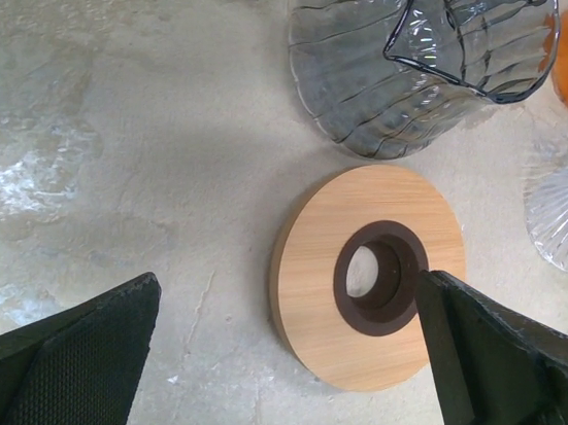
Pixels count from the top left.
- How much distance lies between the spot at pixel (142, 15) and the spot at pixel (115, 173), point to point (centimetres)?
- approximately 7.2 centimeters
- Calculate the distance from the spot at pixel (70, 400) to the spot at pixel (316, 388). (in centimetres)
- approximately 17.4 centimeters
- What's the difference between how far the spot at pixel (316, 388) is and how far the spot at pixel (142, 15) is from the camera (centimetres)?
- approximately 4.4 centimeters
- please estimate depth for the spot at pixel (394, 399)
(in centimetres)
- approximately 26.9 centimeters
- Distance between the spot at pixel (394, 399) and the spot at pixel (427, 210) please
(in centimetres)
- approximately 12.0 centimeters
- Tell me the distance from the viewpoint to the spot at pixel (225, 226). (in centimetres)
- approximately 22.1 centimeters
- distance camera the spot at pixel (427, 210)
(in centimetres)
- approximately 24.1 centimeters
